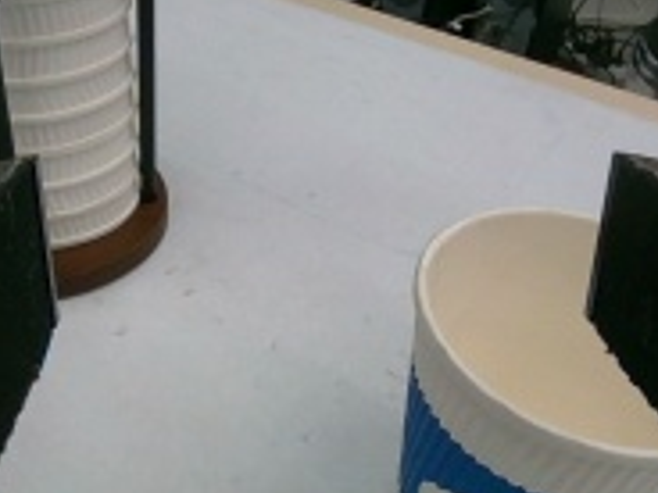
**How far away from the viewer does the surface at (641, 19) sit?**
Estimated at 2.395 meters.

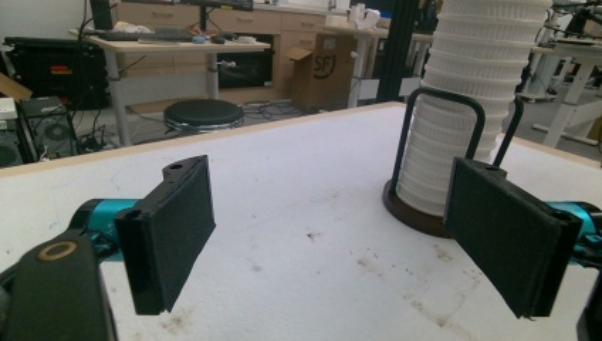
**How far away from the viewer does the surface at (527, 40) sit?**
Estimated at 0.231 meters.

